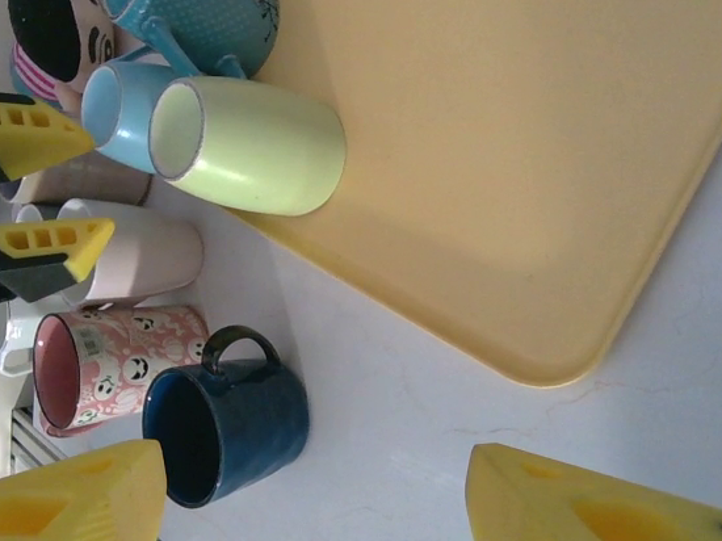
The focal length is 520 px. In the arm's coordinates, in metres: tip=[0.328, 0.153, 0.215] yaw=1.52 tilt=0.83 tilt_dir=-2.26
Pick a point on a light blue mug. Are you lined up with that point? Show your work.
Light blue mug: at (122, 91)
Going straight down, the gripper lands at: (589, 351)
Error right in the image ≈ -0.249 m
Error up in the image ≈ 0.153 m
Image right, in the arm's axes = (cos(yaw), sin(yaw)) = (cos(1.52), sin(1.52)) = (0.051, 0.999)
Image up, in the arm's axes = (-sin(yaw), cos(yaw)) = (-0.999, 0.051)
Move = error right × image right + error up × image up = -0.249 × (0.051, 0.999) + 0.153 × (-0.999, 0.051) = (-0.166, -0.241) m
Goal = tip + move = (0.328, 0.153) + (-0.166, -0.241) = (0.162, -0.088) m
Distance to move = √((-0.166)² + (-0.241)²) = 0.293 m
Lined up (within 0.02 m)? 0.293 ≥ 0.02, so no
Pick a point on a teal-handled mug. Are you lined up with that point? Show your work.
Teal-handled mug: at (210, 17)
Going straight down, the gripper lands at: (589, 351)
Error right in the image ≈ -0.219 m
Error up in the image ≈ 0.206 m
Image right, in the arm's axes = (cos(yaw), sin(yaw)) = (cos(1.52), sin(1.52)) = (0.051, 0.999)
Image up, in the arm's axes = (-sin(yaw), cos(yaw)) = (-0.999, 0.051)
Move = error right × image right + error up × image up = -0.219 × (0.051, 0.999) + 0.206 × (-0.999, 0.051) = (-0.217, -0.208) m
Goal = tip + move = (0.328, 0.153) + (-0.217, -0.208) = (0.111, -0.055) m
Distance to move = √((-0.217)² + (-0.208)²) = 0.301 m
Lined up (within 0.02 m)? 0.301 ≥ 0.02, so no
